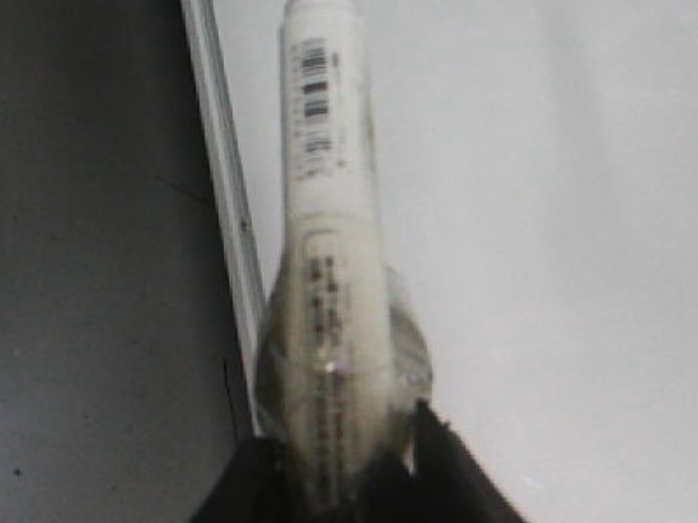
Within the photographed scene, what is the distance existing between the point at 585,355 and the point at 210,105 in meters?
0.185

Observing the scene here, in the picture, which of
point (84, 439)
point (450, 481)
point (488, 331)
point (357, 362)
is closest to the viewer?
point (450, 481)

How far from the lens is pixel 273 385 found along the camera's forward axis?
120 millimetres

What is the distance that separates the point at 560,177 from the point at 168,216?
0.806m

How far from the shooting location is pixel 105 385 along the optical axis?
1.000 metres

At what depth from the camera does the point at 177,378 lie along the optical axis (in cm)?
103.1

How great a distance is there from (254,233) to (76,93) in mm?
772

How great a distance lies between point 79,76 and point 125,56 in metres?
0.063

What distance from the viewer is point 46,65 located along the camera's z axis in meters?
1.051

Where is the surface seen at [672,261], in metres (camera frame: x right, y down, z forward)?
(0.111, 0.000, 0.299)

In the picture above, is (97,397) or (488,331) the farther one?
(97,397)

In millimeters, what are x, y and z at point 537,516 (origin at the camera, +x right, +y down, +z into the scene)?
(68, 92, 314)

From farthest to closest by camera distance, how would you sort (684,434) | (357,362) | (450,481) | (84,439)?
(84,439), (684,434), (357,362), (450,481)

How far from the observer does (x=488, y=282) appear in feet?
1.086

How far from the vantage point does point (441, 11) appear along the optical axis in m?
0.346

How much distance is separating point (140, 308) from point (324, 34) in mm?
934

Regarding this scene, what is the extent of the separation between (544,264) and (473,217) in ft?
0.111

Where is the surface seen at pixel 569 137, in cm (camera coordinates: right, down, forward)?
(8.1, -4.6, 32.0)

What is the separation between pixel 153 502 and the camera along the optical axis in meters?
0.999

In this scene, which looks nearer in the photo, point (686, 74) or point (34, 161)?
point (686, 74)

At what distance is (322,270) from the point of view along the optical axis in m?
0.121

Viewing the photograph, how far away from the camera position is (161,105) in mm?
1093
